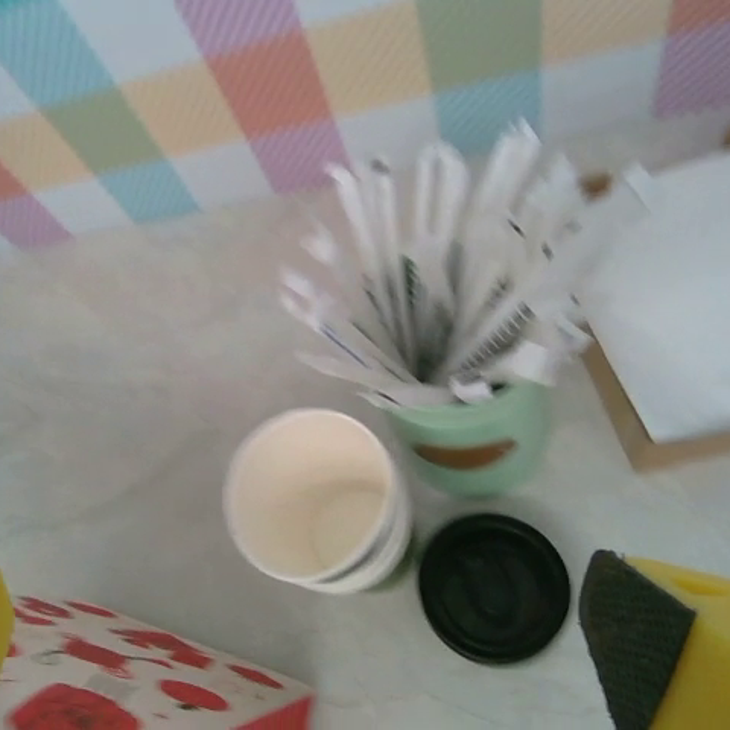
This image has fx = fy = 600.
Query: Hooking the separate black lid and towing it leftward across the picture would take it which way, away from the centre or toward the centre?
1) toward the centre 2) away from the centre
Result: 1
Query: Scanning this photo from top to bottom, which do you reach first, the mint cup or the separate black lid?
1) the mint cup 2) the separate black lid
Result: 1
